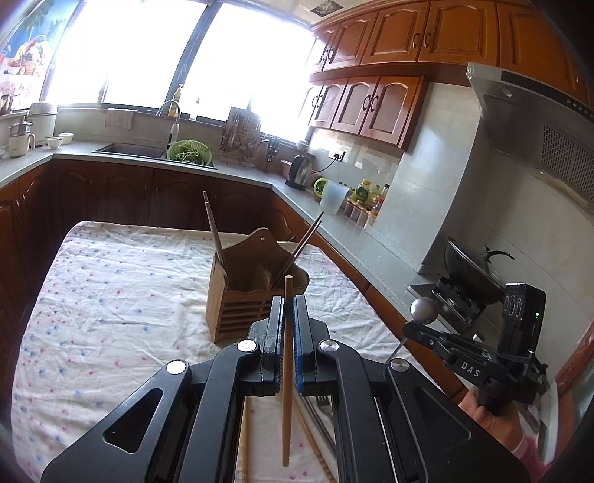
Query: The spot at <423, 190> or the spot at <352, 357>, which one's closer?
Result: spot at <352, 357>
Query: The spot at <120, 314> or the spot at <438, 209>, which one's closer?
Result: spot at <120, 314>
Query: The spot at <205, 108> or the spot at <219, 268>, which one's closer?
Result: spot at <219, 268>
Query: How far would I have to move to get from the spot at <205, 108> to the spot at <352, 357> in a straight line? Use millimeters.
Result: 2003
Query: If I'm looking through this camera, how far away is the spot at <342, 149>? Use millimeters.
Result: 1676
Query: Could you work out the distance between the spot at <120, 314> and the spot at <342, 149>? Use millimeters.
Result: 1783
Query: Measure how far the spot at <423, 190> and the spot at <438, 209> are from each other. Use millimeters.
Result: 119
